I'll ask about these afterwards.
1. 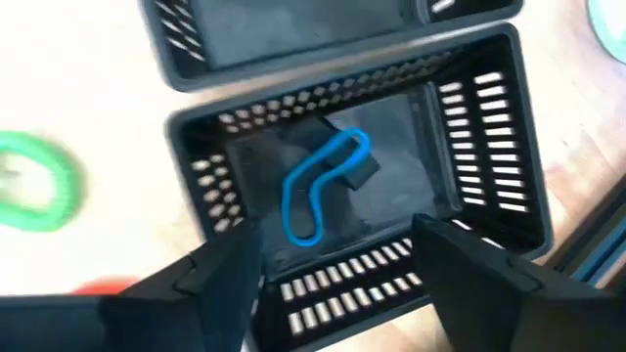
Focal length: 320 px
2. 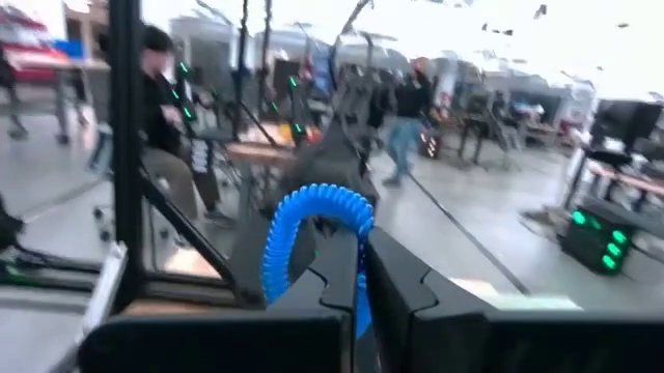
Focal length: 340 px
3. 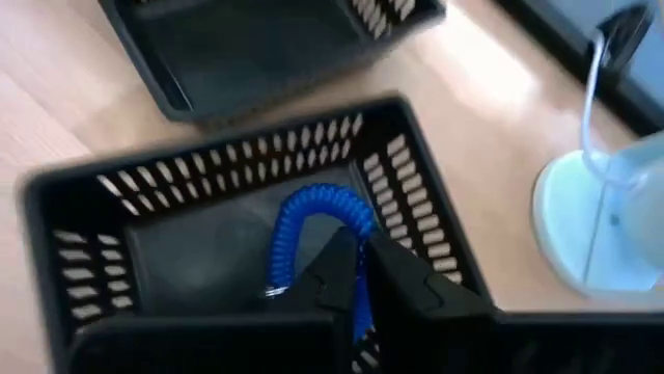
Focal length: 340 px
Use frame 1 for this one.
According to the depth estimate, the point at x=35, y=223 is 155 mm from the camera.
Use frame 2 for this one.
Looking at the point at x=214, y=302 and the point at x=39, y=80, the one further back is the point at x=39, y=80.
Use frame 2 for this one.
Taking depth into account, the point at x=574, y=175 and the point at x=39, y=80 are 5993 mm apart.
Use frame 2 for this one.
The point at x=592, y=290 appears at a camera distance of 2540 mm.
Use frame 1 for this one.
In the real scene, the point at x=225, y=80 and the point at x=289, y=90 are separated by 25 mm, point to point.
